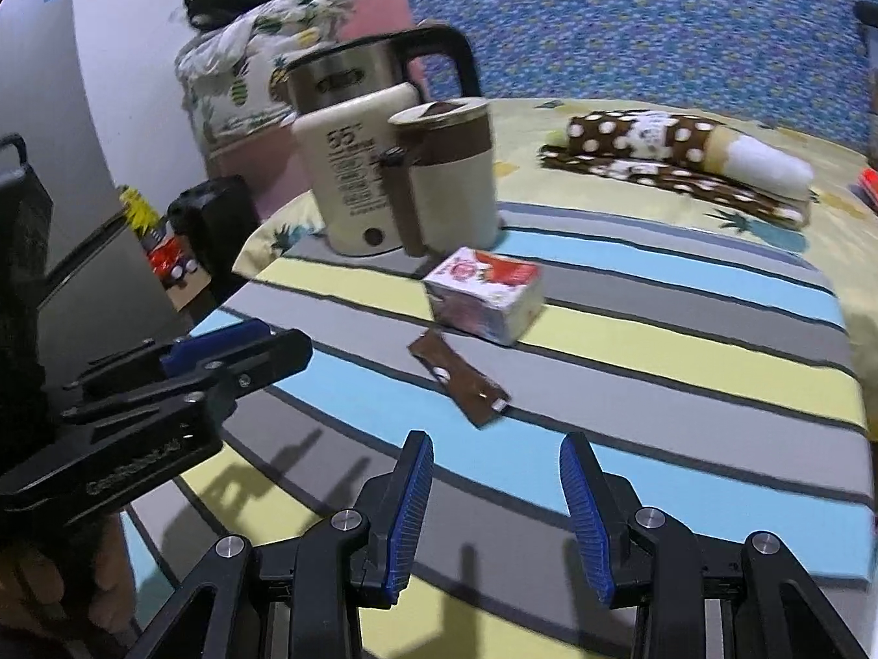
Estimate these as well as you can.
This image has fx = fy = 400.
Set the gripper width for the small red-and-white carton near (x=483, y=294): how wide is it? Answer in centimeters.

~8.4 cm

Taking depth into account, what's the distance between the flat brown wrapper near (x=460, y=379) and the small red-and-white carton near (x=483, y=294)? Answer in centimeters.

~6.0 cm

Along the viewing direction, how far away is the small red-and-white carton near (x=483, y=294)? Answer in centimeters.

~25.9 cm

Say the depth of the flat brown wrapper near (x=460, y=379). Answer in centimeters.

~23.4 cm

